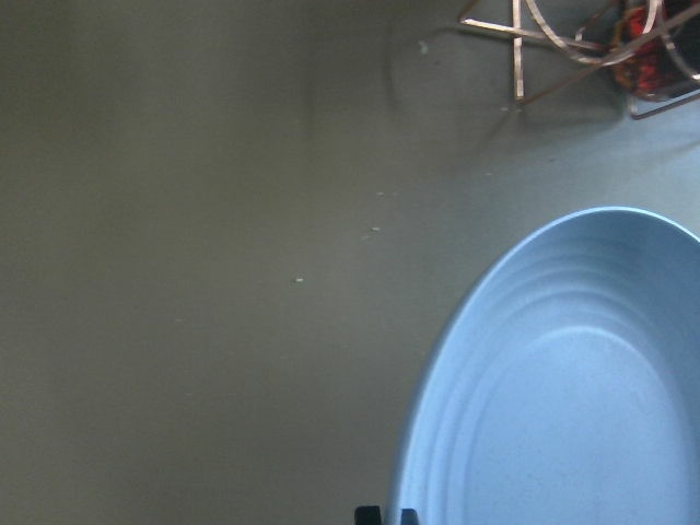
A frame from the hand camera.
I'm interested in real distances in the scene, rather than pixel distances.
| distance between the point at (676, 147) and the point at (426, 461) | 11.8 in |
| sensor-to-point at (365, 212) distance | 10.6 in |
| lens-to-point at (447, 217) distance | 11.3 in |
